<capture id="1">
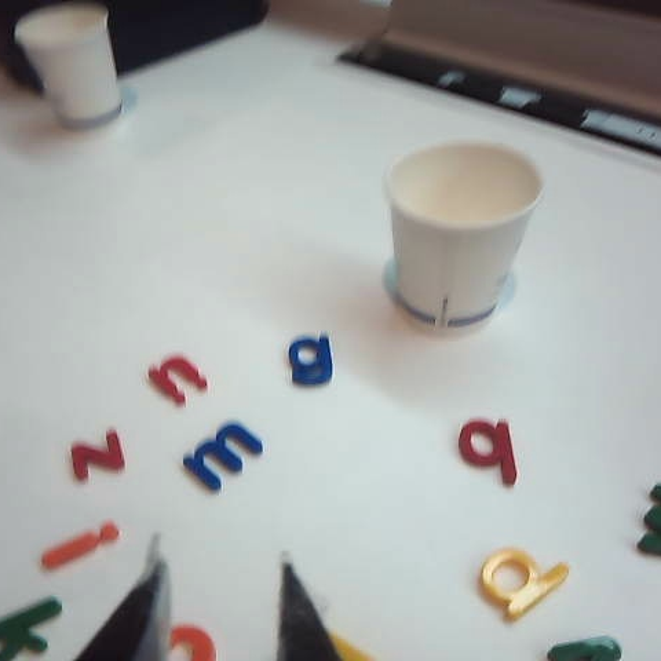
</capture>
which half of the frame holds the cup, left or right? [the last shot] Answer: right
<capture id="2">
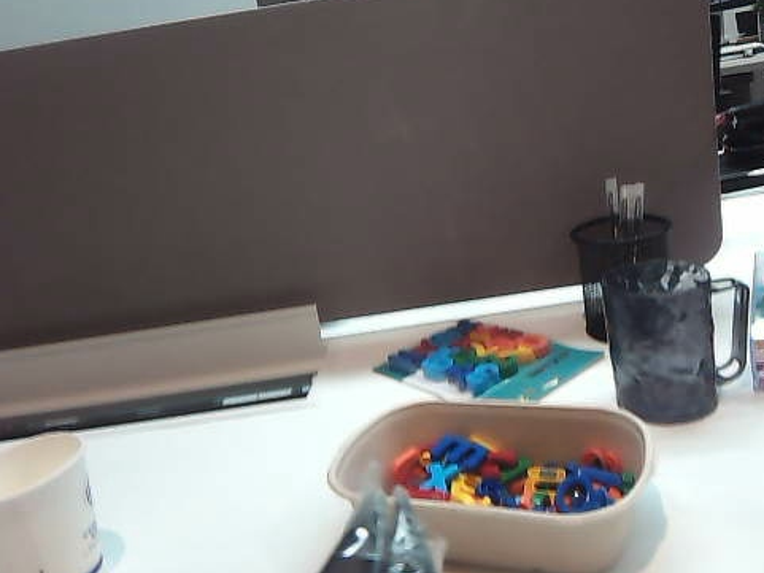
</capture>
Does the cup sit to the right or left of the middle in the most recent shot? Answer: left
